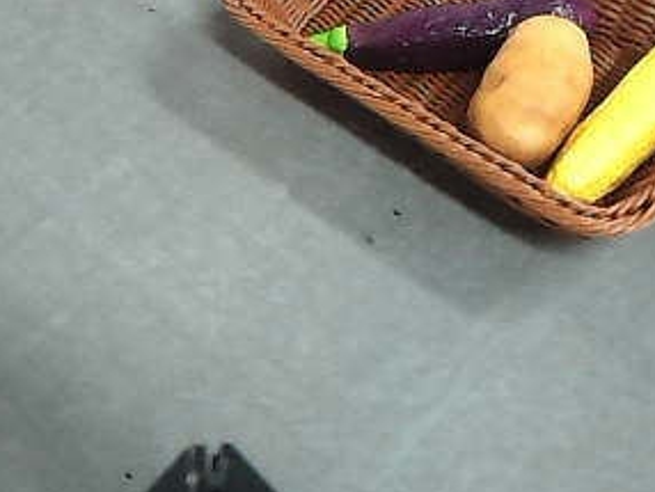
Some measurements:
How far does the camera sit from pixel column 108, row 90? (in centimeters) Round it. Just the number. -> 67
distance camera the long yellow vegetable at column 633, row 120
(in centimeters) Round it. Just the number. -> 57
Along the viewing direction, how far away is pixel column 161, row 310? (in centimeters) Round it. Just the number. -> 58
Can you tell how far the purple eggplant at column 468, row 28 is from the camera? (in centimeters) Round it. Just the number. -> 62
